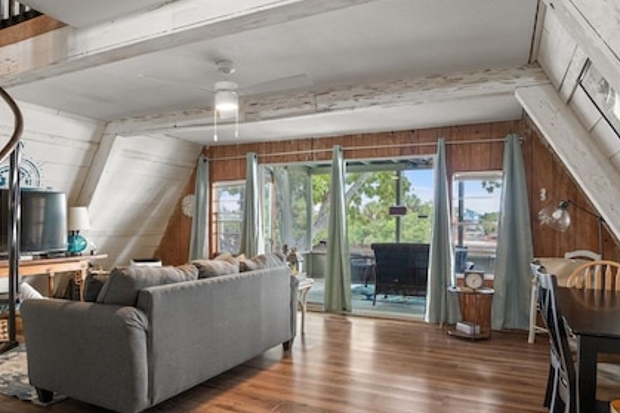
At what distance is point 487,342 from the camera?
4808mm

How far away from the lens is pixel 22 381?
130 inches

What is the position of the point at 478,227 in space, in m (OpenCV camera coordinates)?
(2.13, 0.27, 6.03)

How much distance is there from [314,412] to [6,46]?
332cm

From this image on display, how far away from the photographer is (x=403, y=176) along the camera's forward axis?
7316 millimetres

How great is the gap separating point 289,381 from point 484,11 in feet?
9.19

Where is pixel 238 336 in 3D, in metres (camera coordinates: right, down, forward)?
(-0.55, 1.01, 3.50)

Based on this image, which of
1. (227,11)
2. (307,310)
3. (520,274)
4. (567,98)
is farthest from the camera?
(307,310)

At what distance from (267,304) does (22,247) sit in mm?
2922

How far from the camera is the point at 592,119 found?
337 cm

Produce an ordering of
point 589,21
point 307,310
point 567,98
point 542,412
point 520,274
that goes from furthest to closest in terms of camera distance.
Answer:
1. point 307,310
2. point 520,274
3. point 567,98
4. point 542,412
5. point 589,21

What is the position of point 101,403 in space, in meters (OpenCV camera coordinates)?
(-1.25, 1.18, 2.64)

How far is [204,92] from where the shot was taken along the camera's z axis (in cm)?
439

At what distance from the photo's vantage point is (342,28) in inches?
117

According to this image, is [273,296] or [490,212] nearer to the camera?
[273,296]

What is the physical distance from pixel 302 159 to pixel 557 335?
4658mm

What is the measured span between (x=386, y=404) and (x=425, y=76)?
2650mm

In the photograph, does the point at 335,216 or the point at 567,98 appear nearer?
the point at 567,98

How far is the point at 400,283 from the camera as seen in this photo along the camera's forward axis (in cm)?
634

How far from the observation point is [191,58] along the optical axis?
347 cm

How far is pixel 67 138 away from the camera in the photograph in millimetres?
5173

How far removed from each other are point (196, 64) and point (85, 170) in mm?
2957
